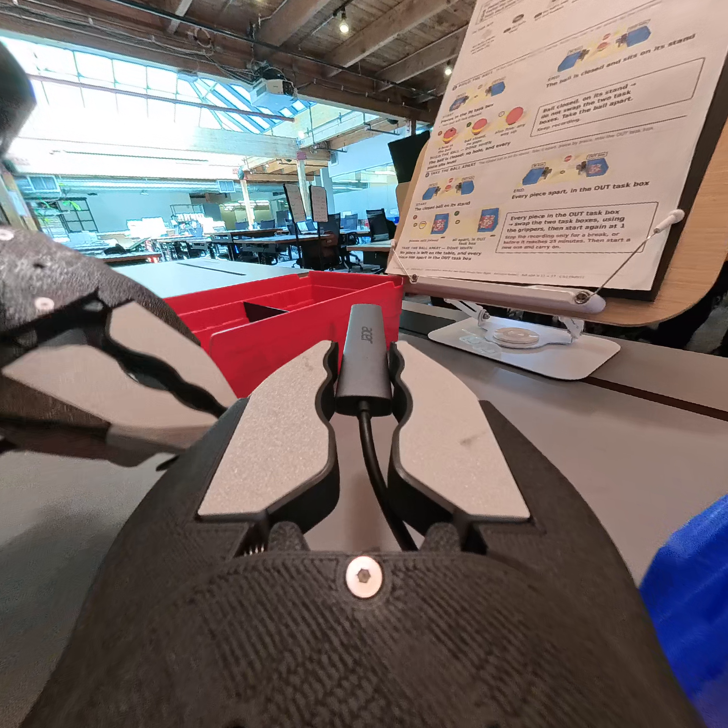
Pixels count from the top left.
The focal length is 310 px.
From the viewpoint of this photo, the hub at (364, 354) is 14.1 cm away.
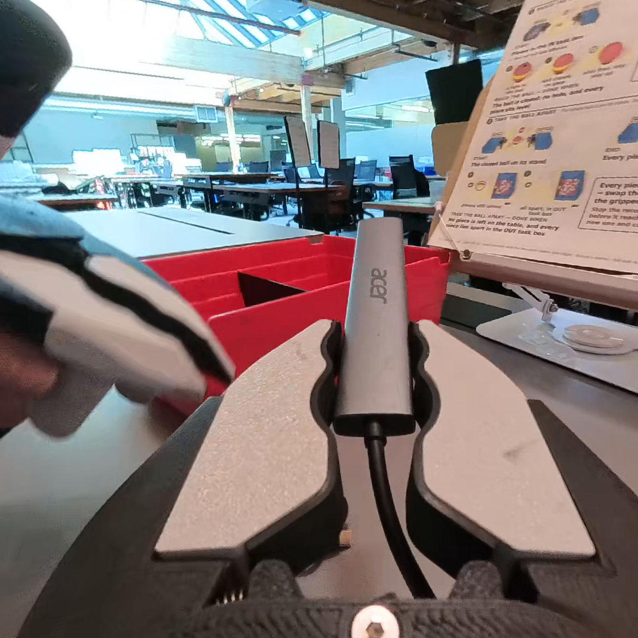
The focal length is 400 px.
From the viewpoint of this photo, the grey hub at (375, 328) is 12.7 cm away.
